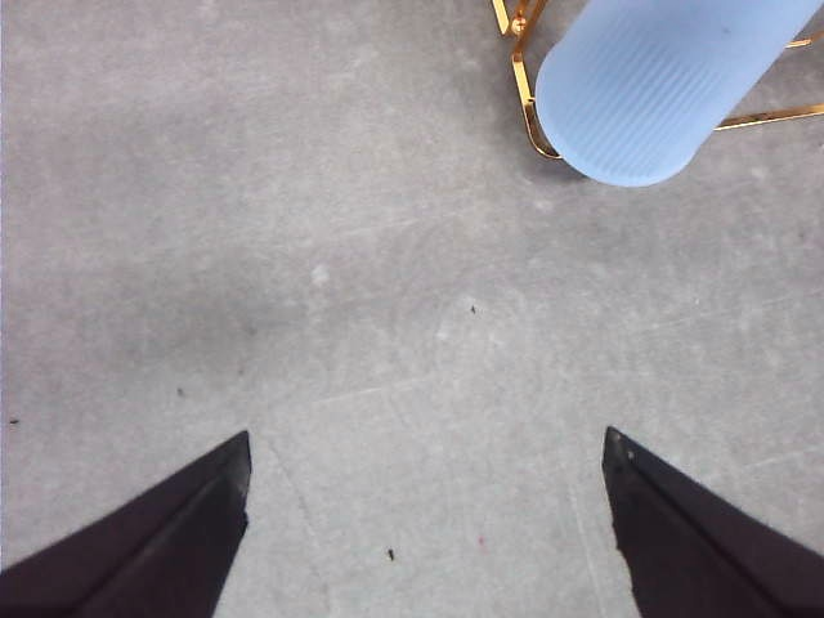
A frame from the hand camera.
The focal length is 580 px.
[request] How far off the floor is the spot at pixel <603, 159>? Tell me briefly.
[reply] Its height is 2.2 inches.
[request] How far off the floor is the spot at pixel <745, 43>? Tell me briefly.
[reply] Its height is 5.0 inches.
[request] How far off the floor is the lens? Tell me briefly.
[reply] It's 11.6 inches up.
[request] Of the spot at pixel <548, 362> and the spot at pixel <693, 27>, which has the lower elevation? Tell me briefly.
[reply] The spot at pixel <548, 362> is lower.
